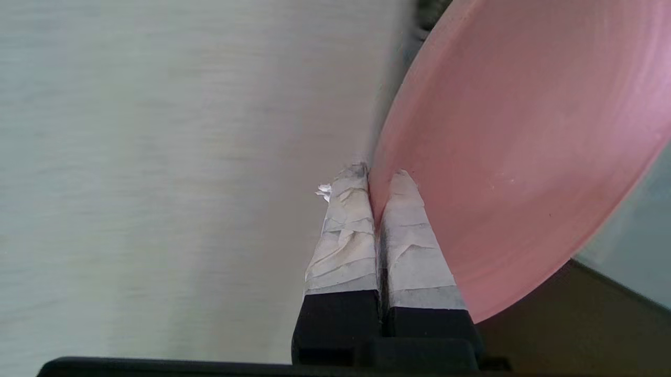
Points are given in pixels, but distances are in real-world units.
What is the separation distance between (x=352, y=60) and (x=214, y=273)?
174mm

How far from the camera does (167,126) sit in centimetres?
19.0

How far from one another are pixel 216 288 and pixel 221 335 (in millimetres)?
44

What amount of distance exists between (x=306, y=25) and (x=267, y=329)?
0.233m

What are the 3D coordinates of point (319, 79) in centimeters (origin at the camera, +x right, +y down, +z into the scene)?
(-1.1, -7.4, 22.1)

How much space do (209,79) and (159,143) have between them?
4.6 centimetres

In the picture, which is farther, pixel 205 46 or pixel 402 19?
pixel 402 19

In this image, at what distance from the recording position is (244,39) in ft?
0.624

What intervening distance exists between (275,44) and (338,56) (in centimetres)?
4.4

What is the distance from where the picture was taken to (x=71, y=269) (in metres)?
0.187

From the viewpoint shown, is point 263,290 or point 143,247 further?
point 263,290

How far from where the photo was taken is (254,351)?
285mm

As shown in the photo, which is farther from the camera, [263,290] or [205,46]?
[263,290]

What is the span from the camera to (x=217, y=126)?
20.3 centimetres

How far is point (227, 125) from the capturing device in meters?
0.206

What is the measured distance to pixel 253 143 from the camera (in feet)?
0.716

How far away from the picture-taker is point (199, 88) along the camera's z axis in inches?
7.51

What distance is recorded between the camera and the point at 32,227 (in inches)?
6.73

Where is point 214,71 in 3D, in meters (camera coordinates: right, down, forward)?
(-0.068, -0.068, 0.191)

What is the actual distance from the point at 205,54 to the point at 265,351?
0.784 feet

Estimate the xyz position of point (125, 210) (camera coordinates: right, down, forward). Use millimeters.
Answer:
(-119, 10, 192)
